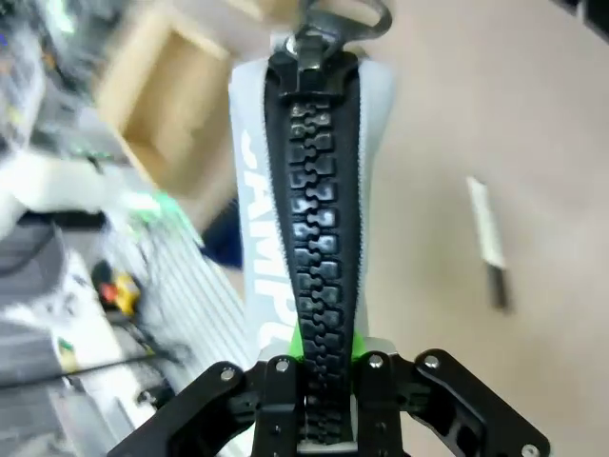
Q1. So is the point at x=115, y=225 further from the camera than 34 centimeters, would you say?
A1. yes

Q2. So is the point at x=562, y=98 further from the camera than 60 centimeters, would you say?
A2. no

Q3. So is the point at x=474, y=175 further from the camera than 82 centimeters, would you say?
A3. no

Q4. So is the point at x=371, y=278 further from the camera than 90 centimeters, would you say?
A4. no

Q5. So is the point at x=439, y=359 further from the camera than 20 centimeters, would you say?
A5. no

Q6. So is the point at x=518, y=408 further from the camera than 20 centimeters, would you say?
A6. yes

